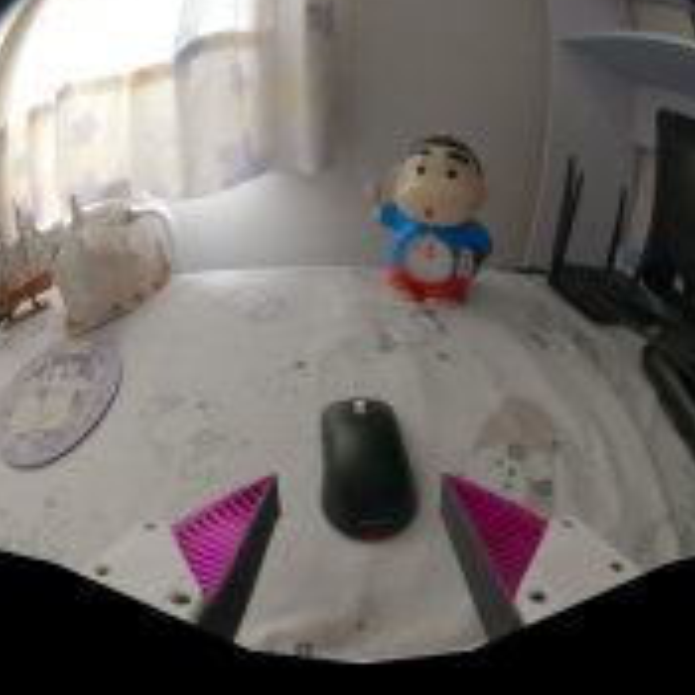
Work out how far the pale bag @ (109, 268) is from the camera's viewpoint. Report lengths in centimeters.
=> Approximately 39 centimeters
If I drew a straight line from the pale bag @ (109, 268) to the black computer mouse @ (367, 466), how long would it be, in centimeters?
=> Approximately 43 centimeters
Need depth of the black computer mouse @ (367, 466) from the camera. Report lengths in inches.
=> Approximately 9 inches
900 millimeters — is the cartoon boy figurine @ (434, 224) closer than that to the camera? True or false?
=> True
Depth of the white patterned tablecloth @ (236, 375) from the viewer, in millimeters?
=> Approximately 342 millimeters
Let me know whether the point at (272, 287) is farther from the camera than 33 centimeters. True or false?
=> True
